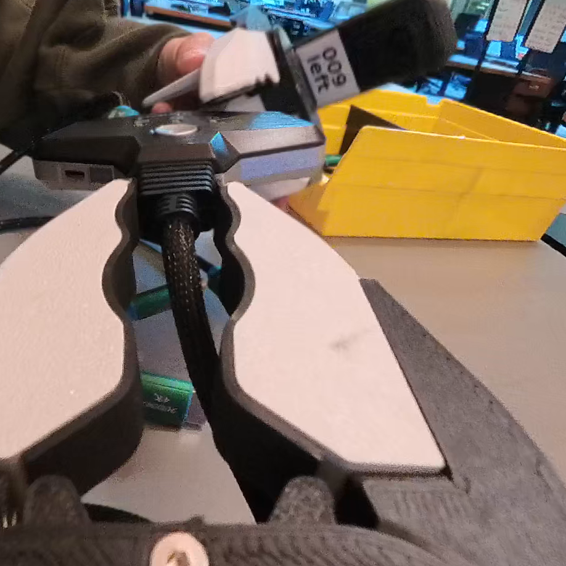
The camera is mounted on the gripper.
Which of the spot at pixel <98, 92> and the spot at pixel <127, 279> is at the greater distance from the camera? spot at pixel <98, 92>
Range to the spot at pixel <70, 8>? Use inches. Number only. 10.7
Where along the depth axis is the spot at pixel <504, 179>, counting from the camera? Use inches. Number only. 19.3
